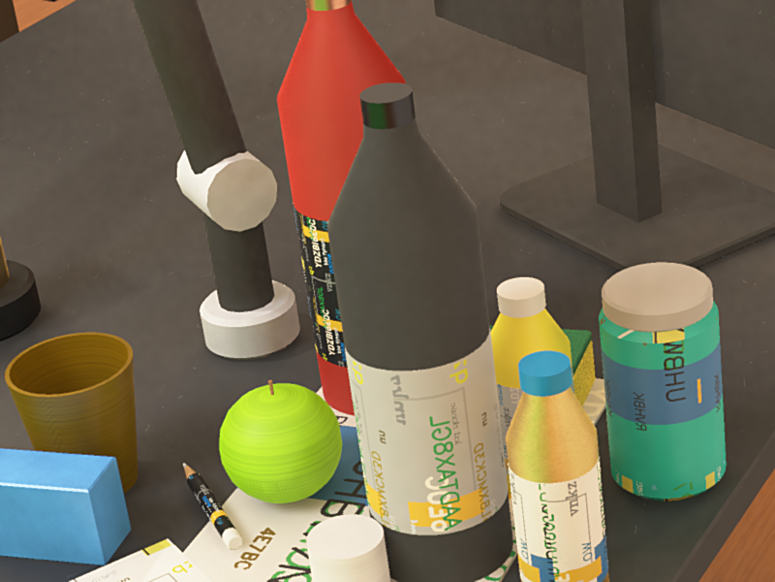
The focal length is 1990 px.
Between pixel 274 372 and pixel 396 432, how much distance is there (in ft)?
1.095

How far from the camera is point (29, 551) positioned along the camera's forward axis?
1.312 metres

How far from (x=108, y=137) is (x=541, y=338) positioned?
32.18 inches

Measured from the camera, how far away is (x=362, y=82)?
1317 mm

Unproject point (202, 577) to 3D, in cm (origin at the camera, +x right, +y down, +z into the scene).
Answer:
(-11.7, 18.2, 126.8)

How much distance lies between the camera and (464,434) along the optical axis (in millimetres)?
1184

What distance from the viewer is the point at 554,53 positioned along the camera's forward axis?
5.571 feet

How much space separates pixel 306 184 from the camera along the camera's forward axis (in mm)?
1350

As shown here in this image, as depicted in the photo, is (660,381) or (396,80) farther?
(396,80)

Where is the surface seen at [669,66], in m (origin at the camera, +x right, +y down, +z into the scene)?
(0.222, -0.176, 1.566)

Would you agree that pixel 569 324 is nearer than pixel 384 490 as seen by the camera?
No

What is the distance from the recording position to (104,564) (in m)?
1.297

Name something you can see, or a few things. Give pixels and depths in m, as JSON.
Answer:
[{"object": "cup", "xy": [84, 411], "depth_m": 1.322}]

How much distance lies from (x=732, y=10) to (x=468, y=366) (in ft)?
1.474

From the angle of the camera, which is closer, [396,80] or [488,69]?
[396,80]

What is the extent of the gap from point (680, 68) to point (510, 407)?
1.322 ft

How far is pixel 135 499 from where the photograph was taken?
4.483ft

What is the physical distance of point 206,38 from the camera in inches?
56.25
